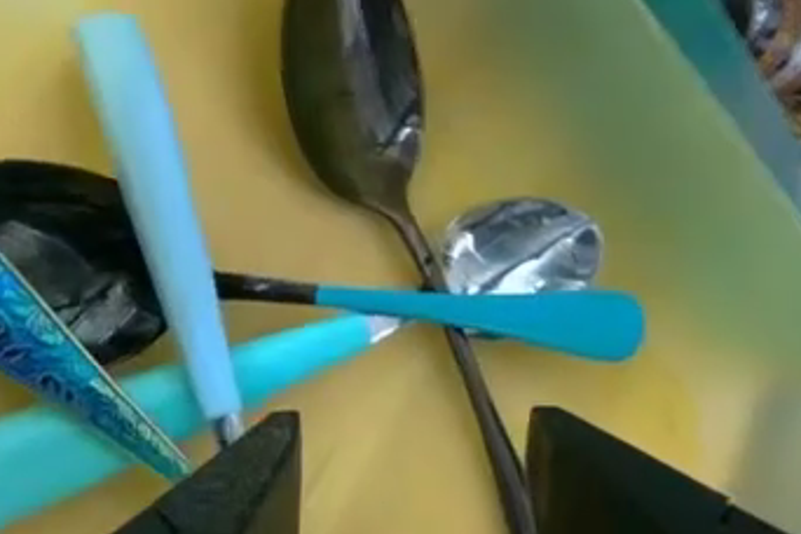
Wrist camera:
Question: How far should the jaws open to grab the light-blue stick-like handle at (120, 69)?
Answer: Approx. 12 mm

Question: What's the end-to-end length of the light-blue stick-like handle at (120, 69)?
Answer: Approx. 87 mm

Question: Range to the light-blue stick-like handle at (120, 69)?
Answer: Approx. 153 mm

